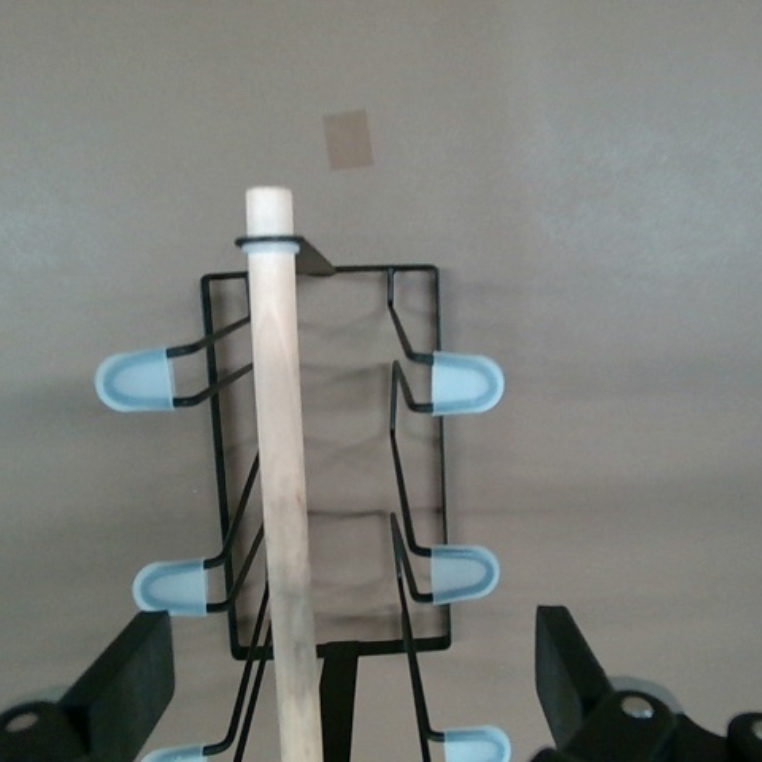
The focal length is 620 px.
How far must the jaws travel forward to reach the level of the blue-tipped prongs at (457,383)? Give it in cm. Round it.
About 5 cm, forward only.

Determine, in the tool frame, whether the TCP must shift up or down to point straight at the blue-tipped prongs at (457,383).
It's up.

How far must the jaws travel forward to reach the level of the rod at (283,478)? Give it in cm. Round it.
About 2 cm, forward only.

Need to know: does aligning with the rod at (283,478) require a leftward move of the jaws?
Yes

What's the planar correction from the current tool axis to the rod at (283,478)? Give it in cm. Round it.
It's 2 cm left and 3 cm up in the gripper's frame.

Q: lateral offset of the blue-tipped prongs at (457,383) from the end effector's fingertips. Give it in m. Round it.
Just about 0.03 m right.

